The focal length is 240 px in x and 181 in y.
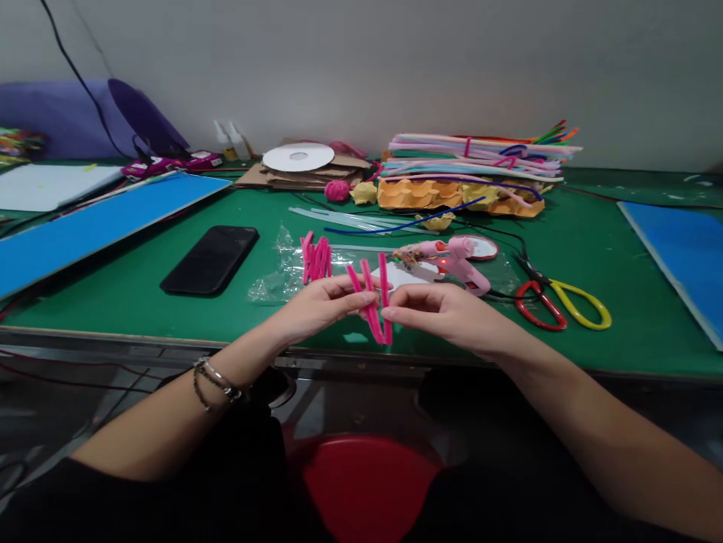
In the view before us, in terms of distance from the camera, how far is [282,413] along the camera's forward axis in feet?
2.64

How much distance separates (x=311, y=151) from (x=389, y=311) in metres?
0.51

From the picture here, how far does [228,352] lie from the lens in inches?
7.90

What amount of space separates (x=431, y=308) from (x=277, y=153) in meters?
0.53

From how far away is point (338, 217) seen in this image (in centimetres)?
42.7

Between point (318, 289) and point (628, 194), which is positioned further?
point (628, 194)

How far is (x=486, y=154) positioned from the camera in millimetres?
447

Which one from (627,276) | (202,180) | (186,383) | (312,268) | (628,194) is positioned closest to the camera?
(186,383)

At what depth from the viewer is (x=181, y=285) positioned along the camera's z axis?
30.1 centimetres

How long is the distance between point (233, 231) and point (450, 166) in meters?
0.42

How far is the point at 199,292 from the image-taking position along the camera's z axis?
29.8 centimetres

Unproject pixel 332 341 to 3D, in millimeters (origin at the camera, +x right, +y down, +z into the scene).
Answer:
(-34, 104, 269)

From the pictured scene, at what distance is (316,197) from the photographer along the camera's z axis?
484 millimetres

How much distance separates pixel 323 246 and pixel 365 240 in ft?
0.26

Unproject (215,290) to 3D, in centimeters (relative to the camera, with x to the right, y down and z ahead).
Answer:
(-19.2, 3.4, 30.3)

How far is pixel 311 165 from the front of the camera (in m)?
0.47

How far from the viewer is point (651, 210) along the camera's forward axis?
19.80 inches

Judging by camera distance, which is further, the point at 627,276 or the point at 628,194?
the point at 628,194

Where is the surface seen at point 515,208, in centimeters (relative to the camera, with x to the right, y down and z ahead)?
(27.7, -15.1, 44.7)

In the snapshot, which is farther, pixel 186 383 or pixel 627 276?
pixel 627 276

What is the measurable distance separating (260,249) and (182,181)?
0.32m

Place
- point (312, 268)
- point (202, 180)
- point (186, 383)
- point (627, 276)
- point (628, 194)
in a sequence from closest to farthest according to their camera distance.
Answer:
point (186, 383)
point (312, 268)
point (627, 276)
point (202, 180)
point (628, 194)

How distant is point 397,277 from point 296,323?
183mm
